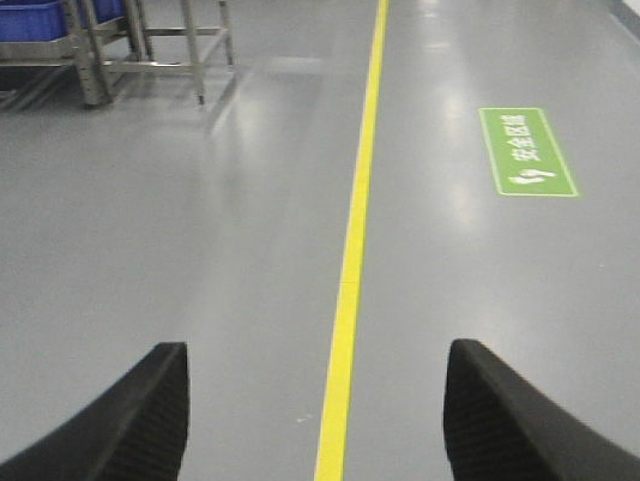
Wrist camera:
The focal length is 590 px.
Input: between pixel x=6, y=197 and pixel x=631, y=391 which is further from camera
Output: Pixel x=6, y=197.
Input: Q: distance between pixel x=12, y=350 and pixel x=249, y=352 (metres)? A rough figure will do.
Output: 0.6 m.
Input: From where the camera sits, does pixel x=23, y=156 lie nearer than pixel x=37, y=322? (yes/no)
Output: No.
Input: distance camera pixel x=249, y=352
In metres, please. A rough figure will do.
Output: 1.5 m.
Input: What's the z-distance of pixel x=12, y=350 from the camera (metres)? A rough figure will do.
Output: 1.6 m.
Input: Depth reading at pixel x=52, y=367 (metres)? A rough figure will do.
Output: 1.5 m.
